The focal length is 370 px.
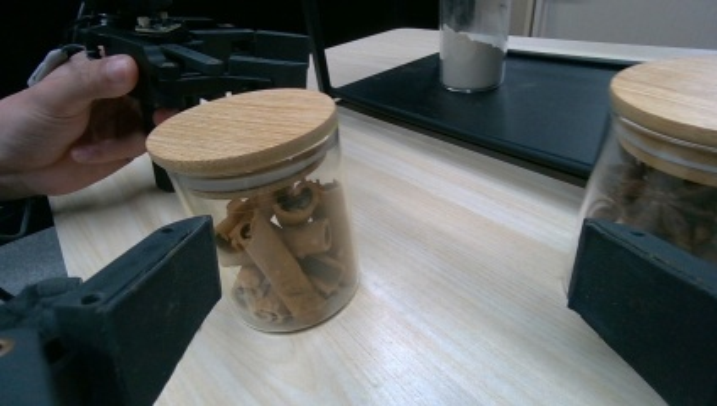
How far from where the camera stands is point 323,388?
0.450ft

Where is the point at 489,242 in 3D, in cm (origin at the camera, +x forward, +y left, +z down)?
(19.1, -6.8, 1.9)

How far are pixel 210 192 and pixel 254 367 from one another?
0.076 metres

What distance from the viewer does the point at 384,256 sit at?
19.2 centimetres

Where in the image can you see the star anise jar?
(660, 159)

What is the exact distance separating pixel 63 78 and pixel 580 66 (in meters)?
0.416

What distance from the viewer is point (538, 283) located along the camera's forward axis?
16.6 centimetres

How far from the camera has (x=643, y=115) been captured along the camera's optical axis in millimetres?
100

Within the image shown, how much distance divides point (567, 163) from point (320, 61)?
240 millimetres

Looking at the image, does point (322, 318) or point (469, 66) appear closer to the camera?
point (322, 318)

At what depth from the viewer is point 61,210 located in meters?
0.271

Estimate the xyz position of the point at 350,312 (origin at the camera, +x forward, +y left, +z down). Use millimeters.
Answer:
(165, 3, 48)

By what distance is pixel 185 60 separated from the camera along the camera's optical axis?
0.191 m

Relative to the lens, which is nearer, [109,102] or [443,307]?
[443,307]

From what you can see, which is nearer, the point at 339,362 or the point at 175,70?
the point at 339,362

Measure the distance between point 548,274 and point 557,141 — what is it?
0.119 meters

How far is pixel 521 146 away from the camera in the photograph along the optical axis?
0.249m

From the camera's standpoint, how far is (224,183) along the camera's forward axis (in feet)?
0.384
